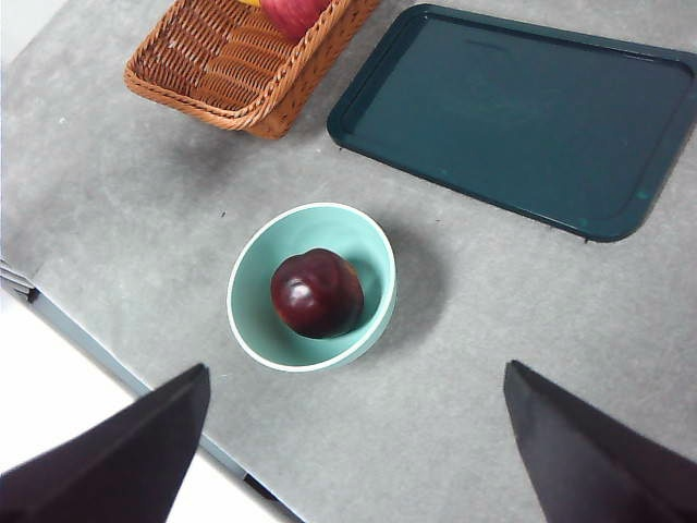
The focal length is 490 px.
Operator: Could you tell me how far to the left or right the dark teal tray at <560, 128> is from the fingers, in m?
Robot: right by 0.152 meters
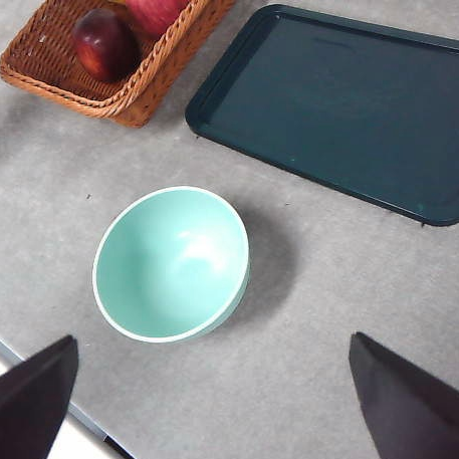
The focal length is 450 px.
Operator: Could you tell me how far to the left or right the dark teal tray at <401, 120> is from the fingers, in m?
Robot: right by 0.152 meters
